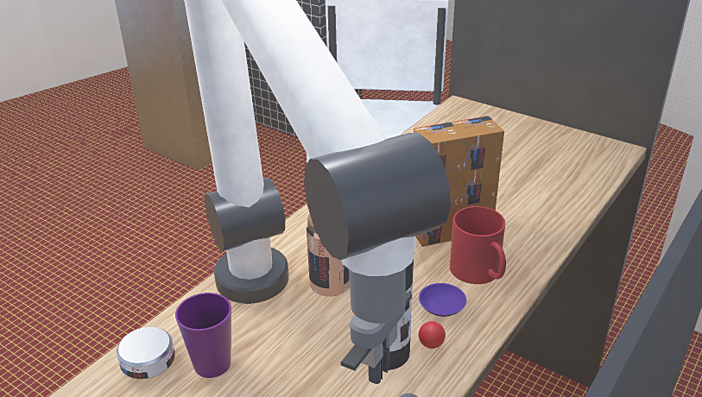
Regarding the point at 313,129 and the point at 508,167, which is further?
the point at 508,167

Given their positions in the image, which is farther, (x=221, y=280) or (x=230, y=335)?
(x=221, y=280)

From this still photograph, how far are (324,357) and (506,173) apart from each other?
0.664 meters

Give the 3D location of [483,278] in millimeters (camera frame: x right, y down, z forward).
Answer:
(234, 141, 1273)

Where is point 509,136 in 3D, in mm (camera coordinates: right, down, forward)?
(380, -148, 1725)

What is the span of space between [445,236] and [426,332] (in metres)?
0.289

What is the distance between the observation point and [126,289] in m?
2.516

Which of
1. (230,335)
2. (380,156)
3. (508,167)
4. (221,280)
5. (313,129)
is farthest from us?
(508,167)

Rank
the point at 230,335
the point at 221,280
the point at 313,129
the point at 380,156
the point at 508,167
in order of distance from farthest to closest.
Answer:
1. the point at 508,167
2. the point at 221,280
3. the point at 230,335
4. the point at 313,129
5. the point at 380,156

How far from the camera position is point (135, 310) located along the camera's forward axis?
7.961 ft

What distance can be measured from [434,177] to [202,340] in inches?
20.91

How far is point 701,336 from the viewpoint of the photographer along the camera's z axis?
2.283 meters

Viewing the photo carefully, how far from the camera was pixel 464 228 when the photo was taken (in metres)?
1.314

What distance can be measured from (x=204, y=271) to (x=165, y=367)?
149.8 cm

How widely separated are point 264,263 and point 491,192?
44.3 centimetres

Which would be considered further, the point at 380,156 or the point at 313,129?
the point at 313,129

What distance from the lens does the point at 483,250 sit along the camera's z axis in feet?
4.060

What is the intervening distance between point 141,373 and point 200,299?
0.463ft

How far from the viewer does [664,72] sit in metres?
1.567

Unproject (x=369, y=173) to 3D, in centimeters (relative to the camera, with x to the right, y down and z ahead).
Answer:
(1.6, -2.2, 65.1)

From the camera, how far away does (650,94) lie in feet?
5.271

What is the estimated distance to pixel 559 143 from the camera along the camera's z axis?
5.557ft

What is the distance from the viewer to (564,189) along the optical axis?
1.530m
